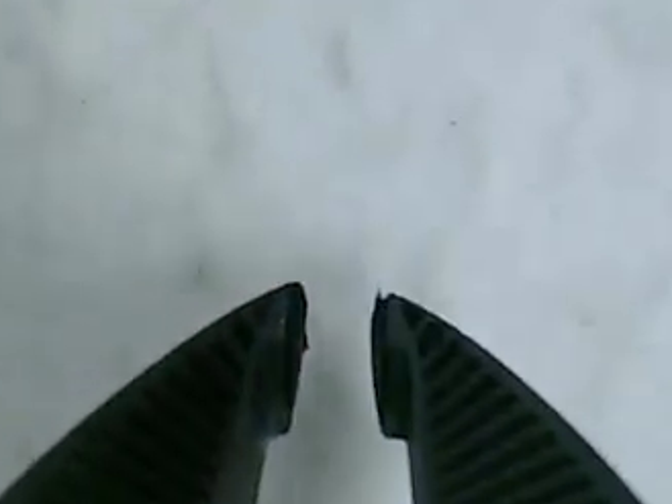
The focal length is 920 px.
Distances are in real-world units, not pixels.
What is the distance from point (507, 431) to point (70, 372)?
0.078 meters

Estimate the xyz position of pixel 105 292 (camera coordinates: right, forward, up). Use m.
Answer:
(-0.037, 0.151, -0.007)

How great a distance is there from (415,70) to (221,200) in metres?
0.038

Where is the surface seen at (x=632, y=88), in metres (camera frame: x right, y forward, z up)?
(0.048, 0.148, 0.027)

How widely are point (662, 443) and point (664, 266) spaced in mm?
29

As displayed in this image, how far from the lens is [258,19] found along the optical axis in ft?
0.493

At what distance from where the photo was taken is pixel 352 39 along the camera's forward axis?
15.0 cm

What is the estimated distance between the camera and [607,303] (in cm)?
14.8

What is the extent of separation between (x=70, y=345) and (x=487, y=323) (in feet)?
0.221

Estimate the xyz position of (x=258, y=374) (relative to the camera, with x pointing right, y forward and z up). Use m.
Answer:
(-0.010, 0.115, -0.015)

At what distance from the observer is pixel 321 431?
150 mm

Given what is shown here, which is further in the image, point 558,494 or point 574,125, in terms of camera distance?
point 574,125

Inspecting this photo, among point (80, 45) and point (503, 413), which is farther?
point (80, 45)

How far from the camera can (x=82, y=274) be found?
151 mm

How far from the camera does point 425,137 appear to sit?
5.88 inches

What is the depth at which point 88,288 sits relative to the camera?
15.1cm

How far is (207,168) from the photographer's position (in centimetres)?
15.1

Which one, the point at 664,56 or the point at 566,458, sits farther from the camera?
the point at 664,56

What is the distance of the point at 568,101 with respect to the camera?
14.8 centimetres

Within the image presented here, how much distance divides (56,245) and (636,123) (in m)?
0.096

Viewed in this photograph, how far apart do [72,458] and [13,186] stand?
6.4cm
